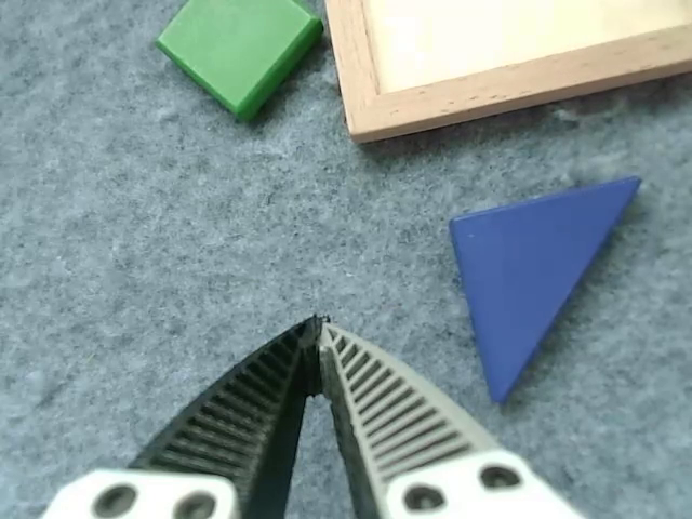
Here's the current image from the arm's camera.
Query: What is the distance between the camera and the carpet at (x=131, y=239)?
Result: Around 14.6 cm.
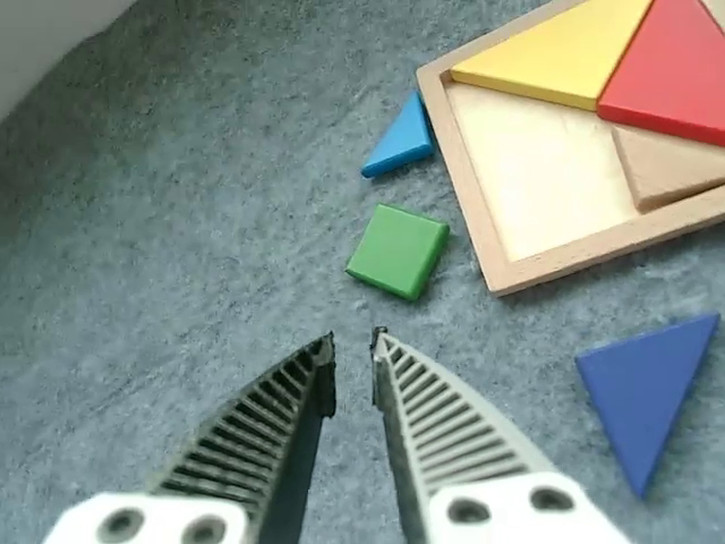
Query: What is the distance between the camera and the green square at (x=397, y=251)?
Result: Around 21.6 cm.
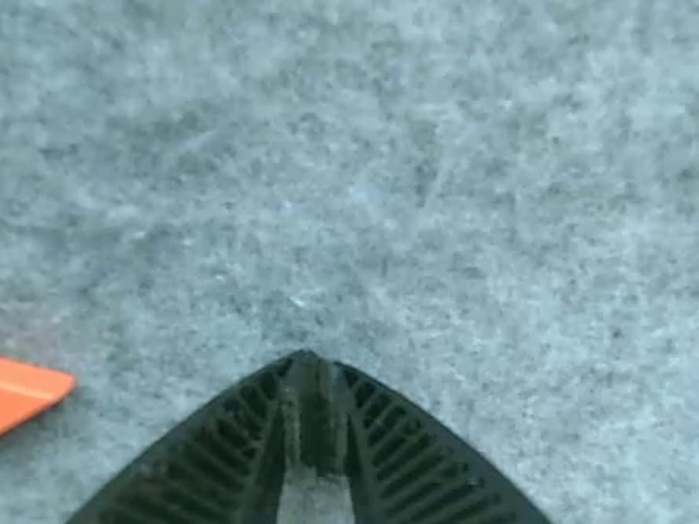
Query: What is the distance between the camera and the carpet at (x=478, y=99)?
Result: Around 10.7 cm.
